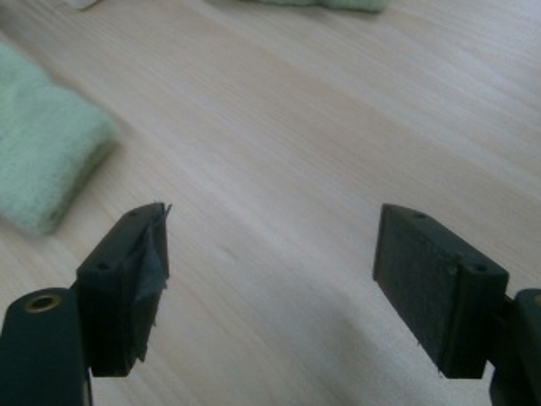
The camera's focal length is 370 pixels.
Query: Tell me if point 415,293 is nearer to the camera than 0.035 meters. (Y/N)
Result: N
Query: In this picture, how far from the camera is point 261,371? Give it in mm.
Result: Point 261,371 sits about 117 millimeters away.
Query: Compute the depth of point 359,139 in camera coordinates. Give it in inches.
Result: Close to 6.3 inches.
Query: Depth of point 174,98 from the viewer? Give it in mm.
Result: It's about 177 millimeters away.
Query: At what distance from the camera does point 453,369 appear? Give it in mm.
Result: Maybe 74 millimeters.
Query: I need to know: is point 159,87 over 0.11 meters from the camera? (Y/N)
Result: Y
